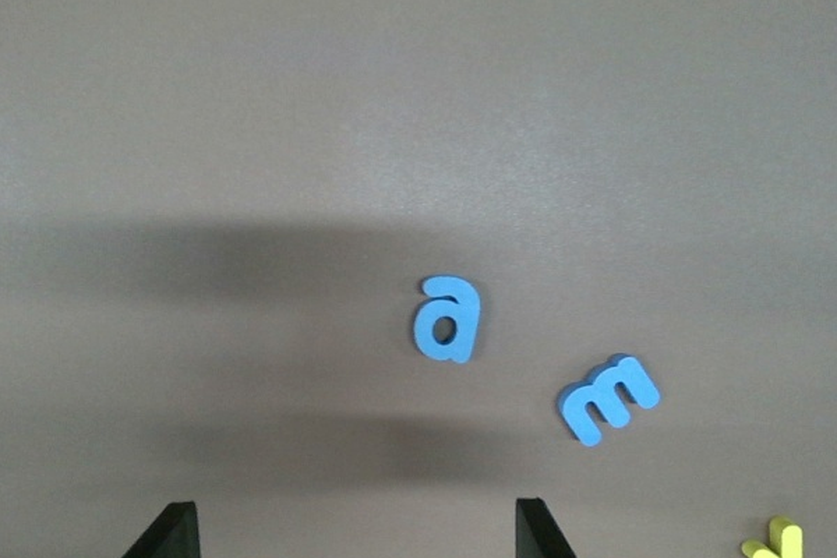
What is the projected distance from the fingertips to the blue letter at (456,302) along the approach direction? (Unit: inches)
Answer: 2.1 inches more.
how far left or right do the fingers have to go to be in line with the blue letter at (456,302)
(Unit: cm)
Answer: Just about 3.6 centimeters right.
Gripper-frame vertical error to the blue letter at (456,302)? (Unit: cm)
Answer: You'd move 5.8 centimeters up.
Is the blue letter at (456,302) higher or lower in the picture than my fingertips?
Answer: The blue letter at (456,302) is higher in the picture.
